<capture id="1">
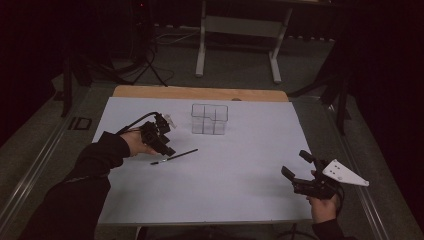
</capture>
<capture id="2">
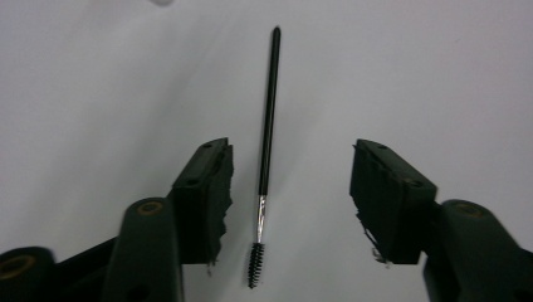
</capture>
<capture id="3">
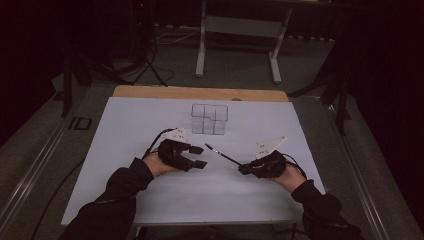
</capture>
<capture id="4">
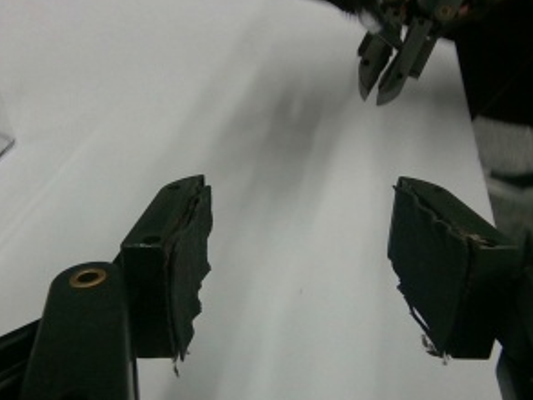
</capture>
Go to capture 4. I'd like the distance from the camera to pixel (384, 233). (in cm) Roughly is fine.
25 cm.

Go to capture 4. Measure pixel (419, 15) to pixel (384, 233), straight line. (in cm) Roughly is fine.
13 cm.

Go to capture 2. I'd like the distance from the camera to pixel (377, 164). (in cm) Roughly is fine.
9 cm.

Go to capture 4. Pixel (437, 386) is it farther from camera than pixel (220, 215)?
No.

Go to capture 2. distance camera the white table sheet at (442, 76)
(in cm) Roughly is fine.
19 cm.

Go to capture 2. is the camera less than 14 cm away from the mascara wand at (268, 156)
No.

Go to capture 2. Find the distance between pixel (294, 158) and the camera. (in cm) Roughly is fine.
18 cm.

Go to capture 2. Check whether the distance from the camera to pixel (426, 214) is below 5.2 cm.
No.

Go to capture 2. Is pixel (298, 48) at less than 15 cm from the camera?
No.

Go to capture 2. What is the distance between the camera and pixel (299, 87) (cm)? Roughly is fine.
19 cm.

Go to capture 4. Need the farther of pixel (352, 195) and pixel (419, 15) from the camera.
Pixel (352, 195).

